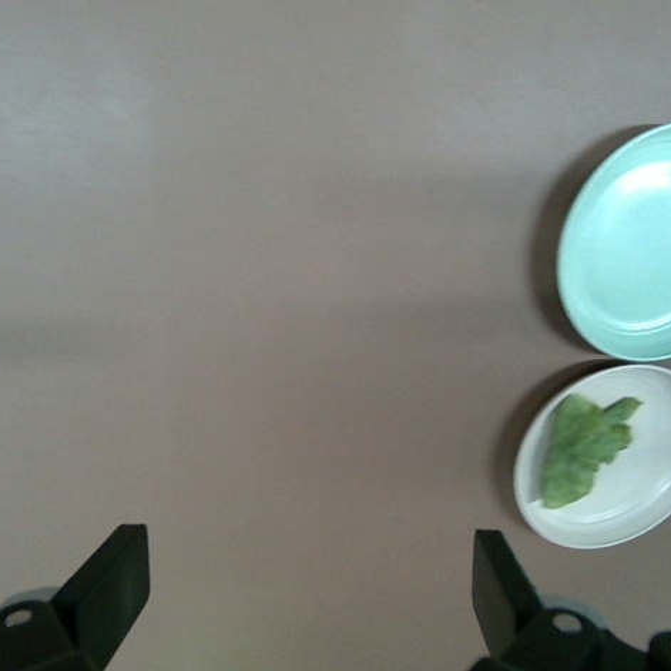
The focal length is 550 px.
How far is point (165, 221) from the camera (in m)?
0.413
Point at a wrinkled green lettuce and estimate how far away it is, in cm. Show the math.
Location: (590, 433)
Endpoints: (549, 444), (614, 458)
Apparent size = √((614 - 549)² + (458 - 444)²) = 66 px
Physical size ≈ 5.9 cm
Depth = focal length · physical size / apparent size = 550 · 5.9 / 66 = 49.2 cm
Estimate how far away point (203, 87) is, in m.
0.387
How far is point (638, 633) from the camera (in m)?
0.639
